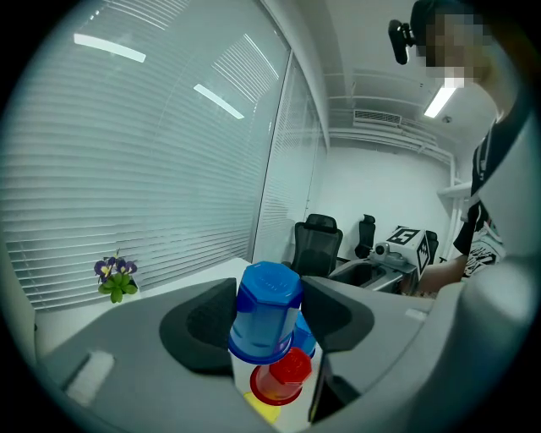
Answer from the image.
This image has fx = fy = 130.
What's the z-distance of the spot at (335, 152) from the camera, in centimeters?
251cm.

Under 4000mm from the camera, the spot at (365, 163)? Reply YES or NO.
YES.

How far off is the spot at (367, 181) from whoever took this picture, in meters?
2.26m from the camera.

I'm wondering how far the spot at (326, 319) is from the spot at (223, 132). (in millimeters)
Somewhere around 567mm.

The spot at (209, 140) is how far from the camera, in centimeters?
The camera is 38cm from the spot at (209, 140).

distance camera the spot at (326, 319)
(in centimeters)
About 7cm from the camera.

